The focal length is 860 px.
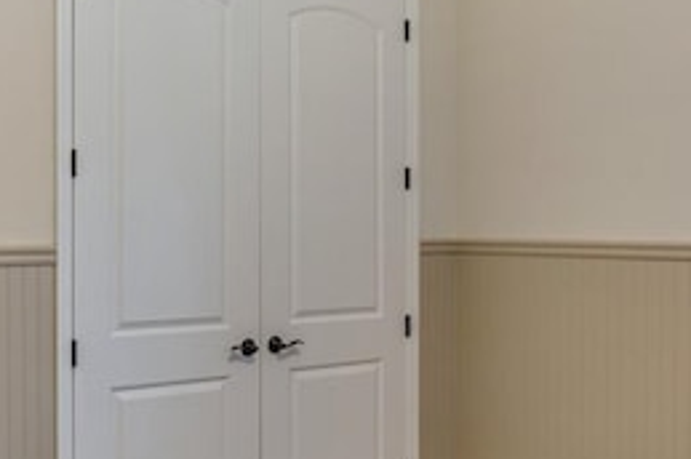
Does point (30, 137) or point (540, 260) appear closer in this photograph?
point (30, 137)

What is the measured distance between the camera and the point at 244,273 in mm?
3022

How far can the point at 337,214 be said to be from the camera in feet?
10.8

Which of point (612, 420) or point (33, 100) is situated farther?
point (612, 420)

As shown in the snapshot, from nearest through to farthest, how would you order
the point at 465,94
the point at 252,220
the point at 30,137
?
the point at 30,137, the point at 252,220, the point at 465,94

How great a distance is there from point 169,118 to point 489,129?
141 cm

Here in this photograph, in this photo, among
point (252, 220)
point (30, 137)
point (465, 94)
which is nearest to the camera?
point (30, 137)

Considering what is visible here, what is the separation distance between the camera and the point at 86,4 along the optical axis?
2638 millimetres

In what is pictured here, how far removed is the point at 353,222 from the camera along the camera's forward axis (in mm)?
3359

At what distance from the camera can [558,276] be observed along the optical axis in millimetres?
3399

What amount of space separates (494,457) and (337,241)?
3.63ft

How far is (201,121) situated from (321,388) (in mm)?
1099

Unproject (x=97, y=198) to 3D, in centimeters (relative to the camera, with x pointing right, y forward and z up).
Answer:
(-79, 266, 10)

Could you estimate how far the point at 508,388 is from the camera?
356 centimetres

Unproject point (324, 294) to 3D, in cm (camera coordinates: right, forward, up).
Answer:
(-9, 327, -24)

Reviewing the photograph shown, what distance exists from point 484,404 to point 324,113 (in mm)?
1361

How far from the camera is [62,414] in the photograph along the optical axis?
2593 mm

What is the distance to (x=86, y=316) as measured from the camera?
8.68ft

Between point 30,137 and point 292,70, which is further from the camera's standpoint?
point 292,70

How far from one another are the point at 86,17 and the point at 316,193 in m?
1.07

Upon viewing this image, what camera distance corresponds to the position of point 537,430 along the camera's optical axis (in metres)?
3.46

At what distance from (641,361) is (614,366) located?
0.33ft

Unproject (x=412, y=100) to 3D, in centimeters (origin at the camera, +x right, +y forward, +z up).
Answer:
(25, 357, 52)
